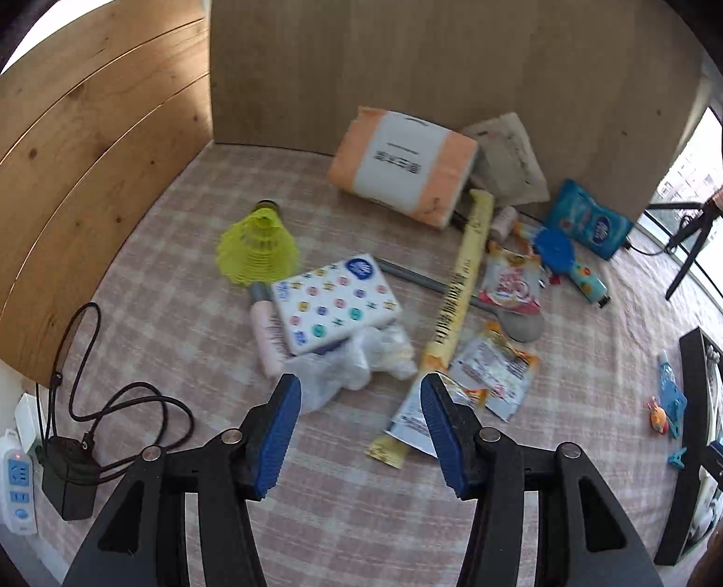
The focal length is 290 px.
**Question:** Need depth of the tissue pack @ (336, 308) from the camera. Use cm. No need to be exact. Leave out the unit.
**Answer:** 18

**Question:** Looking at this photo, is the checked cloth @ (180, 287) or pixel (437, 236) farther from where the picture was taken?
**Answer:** pixel (437, 236)

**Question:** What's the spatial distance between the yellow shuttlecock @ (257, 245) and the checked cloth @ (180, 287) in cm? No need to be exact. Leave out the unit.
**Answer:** 8

